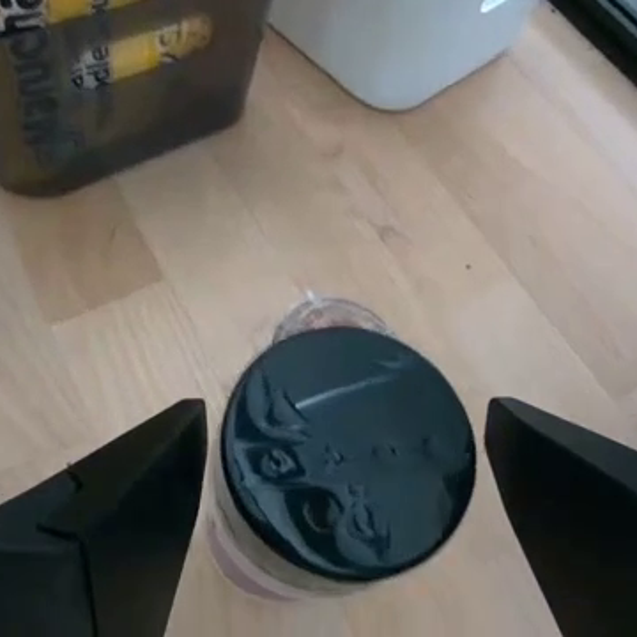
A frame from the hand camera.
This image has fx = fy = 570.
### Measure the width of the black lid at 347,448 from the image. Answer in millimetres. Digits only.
41

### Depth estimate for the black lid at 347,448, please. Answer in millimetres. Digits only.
91

